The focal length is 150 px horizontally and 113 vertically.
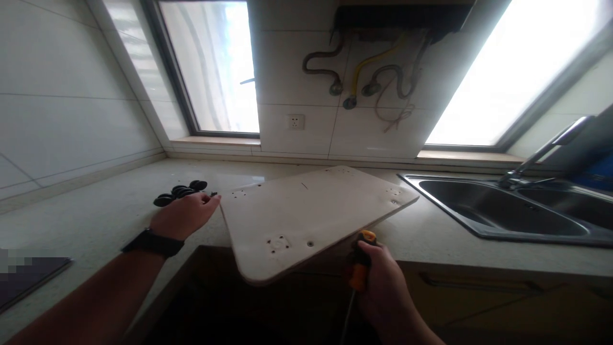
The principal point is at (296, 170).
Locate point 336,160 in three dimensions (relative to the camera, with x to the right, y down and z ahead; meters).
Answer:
(0.217, -0.073, 0.814)

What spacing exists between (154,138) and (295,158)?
770mm

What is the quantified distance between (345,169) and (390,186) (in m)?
0.165

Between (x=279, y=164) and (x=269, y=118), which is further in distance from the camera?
(x=279, y=164)

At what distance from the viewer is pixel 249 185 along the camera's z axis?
444 millimetres

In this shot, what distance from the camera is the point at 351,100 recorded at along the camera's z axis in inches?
23.73

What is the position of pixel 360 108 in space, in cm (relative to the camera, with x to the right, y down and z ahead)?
(27.8, -35.5, 65.0)

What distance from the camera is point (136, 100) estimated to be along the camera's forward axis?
26.81 inches

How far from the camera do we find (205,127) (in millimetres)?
1017

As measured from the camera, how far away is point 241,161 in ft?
2.777

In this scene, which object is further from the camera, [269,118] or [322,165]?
[322,165]

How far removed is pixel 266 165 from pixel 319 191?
1.648 ft

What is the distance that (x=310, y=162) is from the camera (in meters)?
0.808

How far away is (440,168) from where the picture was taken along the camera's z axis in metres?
0.841

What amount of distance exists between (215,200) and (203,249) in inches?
5.98

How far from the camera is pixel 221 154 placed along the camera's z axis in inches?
33.31

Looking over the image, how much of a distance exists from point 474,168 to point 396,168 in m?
0.460

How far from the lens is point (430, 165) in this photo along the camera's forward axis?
83.5 cm

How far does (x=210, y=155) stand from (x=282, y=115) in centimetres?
51.2

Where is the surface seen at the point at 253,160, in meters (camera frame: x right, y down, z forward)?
(-0.242, -0.072, 0.836)
